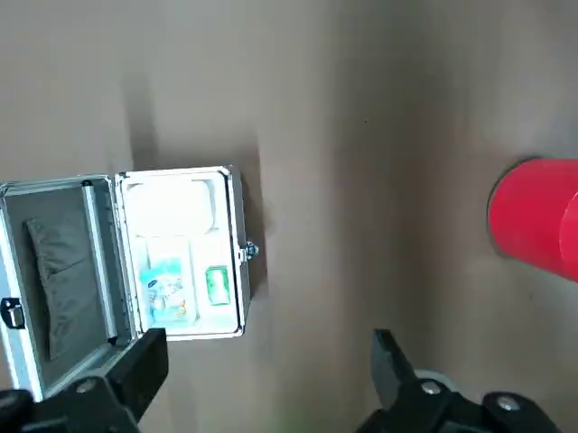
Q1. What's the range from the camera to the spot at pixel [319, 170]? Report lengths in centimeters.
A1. 60.0

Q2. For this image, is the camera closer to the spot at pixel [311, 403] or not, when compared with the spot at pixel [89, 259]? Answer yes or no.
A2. No.

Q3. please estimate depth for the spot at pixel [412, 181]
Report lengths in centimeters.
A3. 60.7

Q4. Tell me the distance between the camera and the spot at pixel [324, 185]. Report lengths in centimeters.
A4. 60.5

